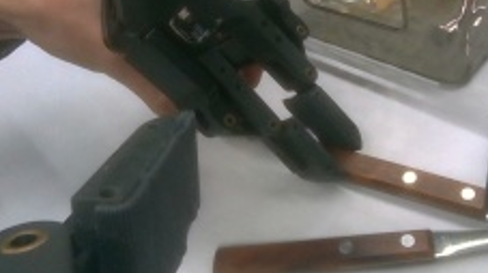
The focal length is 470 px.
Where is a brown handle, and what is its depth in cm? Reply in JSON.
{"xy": [252, 261], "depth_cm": 20.8}
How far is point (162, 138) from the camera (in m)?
0.086
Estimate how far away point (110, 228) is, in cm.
6.5
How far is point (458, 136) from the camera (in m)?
0.248
